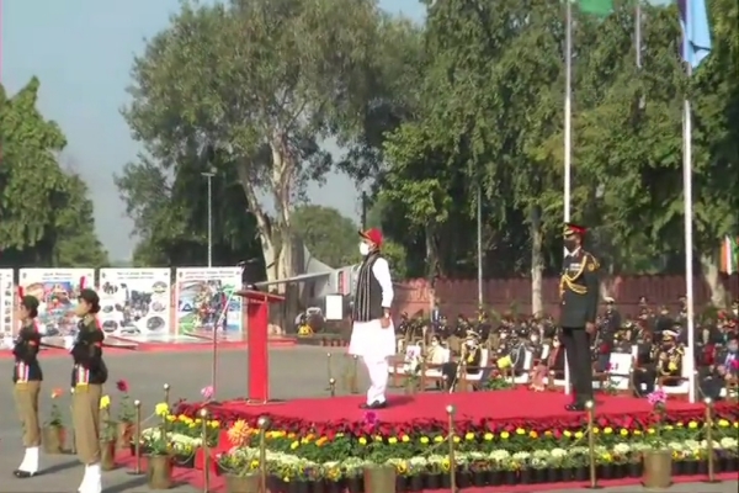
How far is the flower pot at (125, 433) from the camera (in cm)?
1557.8
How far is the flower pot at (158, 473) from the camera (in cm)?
1317.2
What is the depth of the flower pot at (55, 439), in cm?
1609.4
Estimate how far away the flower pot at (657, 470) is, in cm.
1308.6
